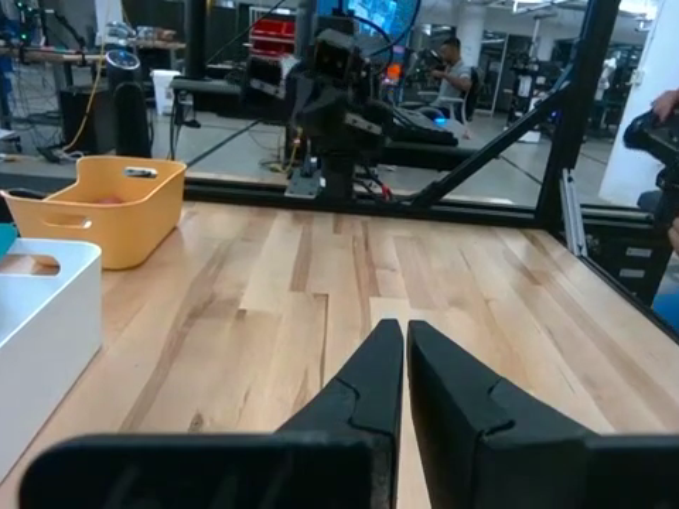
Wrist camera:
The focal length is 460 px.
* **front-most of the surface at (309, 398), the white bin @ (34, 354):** white bin @ (34, 354)
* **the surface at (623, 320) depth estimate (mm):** 494
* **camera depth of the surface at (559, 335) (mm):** 453
